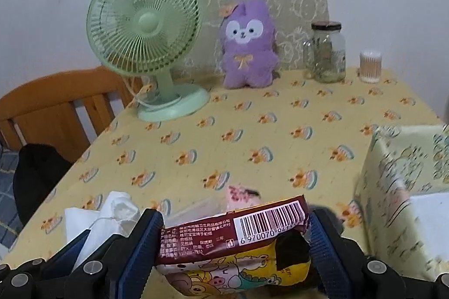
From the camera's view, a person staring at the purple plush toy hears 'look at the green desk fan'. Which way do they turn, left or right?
left

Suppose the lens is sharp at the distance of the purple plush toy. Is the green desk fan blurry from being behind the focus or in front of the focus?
in front of the focus

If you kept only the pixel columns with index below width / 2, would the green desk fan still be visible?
yes

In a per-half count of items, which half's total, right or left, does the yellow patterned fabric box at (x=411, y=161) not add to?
left

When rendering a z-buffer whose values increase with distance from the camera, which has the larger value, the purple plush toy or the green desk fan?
the purple plush toy

